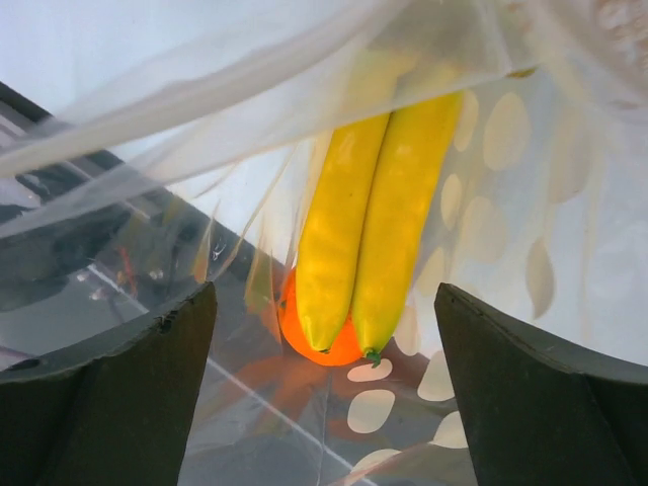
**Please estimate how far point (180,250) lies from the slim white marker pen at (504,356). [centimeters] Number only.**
not found

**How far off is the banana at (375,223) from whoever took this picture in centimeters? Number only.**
21.3

